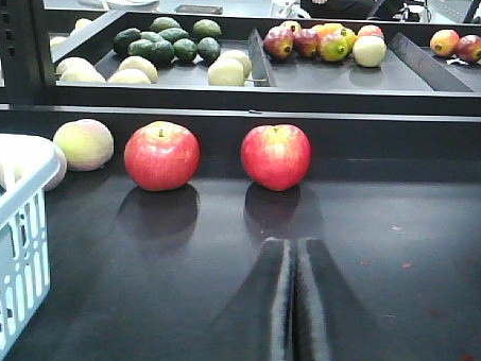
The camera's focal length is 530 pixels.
[request] How much lateral travel brings the tool tip in line with the basket located at (1, 233), in centimeters? Answer in JSON. Count right as positive.
[reply] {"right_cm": -21.8}
[request] How far should I advance the hand so its fingertips are level with the basket located at (1, 233), in centimeters? Answer in JSON.
[reply] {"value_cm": 25.4}
